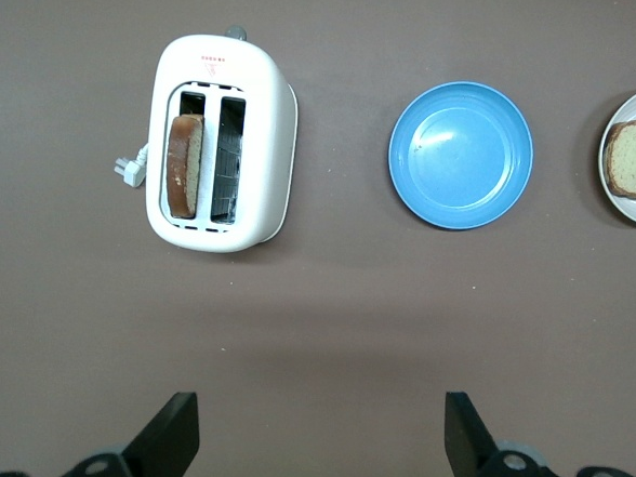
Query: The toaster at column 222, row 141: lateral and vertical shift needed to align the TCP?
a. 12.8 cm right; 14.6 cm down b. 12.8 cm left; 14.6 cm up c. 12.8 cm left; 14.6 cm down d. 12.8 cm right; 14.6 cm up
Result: b
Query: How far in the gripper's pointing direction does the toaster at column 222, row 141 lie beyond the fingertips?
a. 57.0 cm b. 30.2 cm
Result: b
